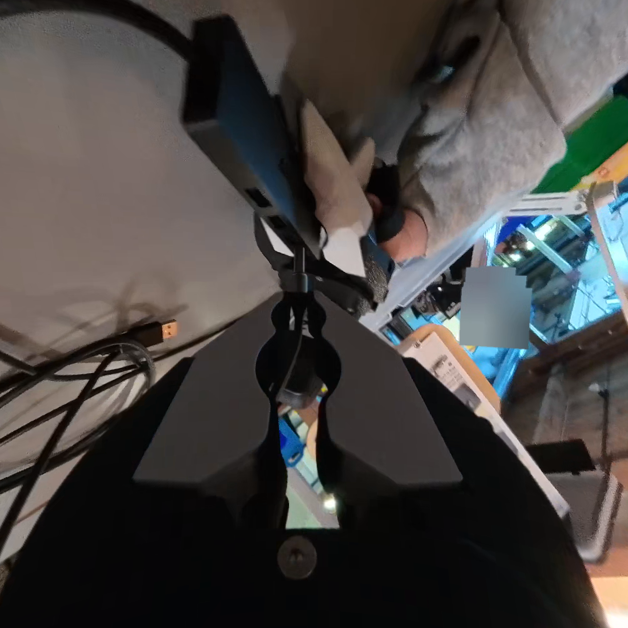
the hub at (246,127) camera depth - 96 mm.
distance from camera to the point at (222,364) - 92 mm.
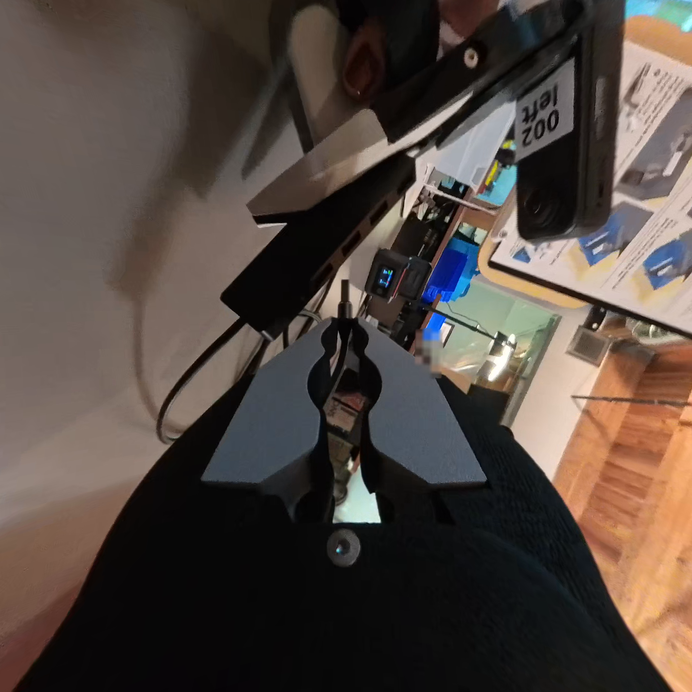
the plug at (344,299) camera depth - 150 mm.
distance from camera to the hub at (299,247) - 127 mm.
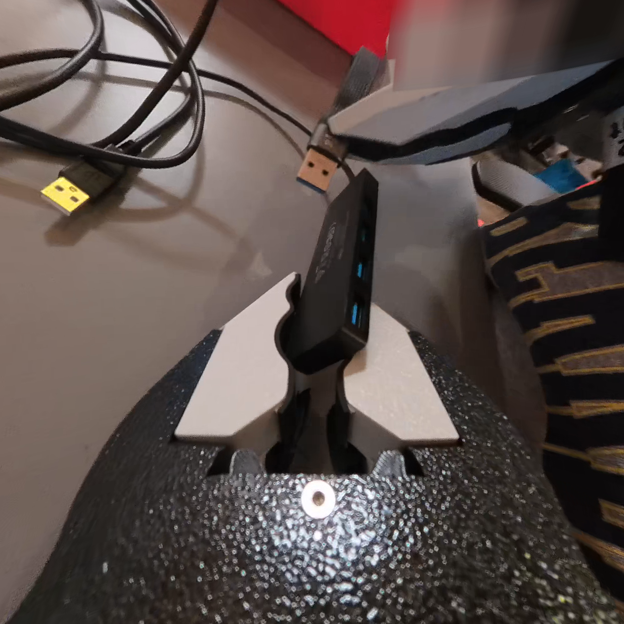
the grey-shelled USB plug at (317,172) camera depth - 104 mm.
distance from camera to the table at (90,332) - 117 mm.
